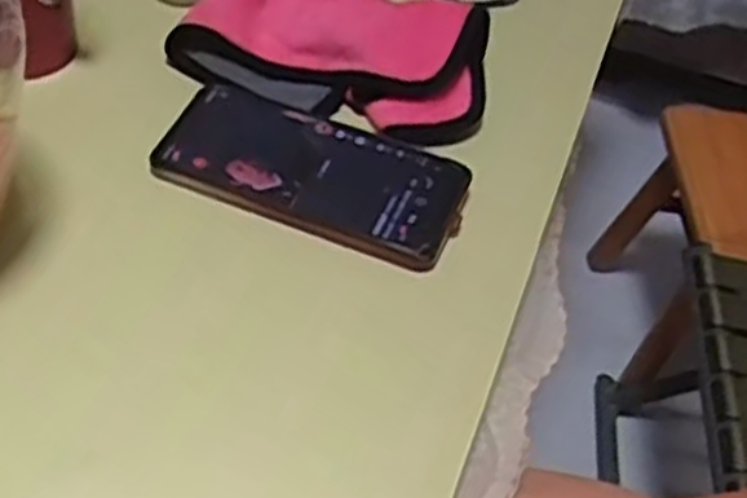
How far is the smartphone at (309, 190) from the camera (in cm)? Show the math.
Edges: (172, 124), (459, 227)
Physical span parallel to the image plane ≈ 16.5 cm
Span in the image = √((459 − 172)² + (227 − 124)²) = 305 px
Focal length ≈ 970 px
Depth = focal length × physical span ÷ span in the image = 970 × 16.5 ÷ 305 = 52.5 cm
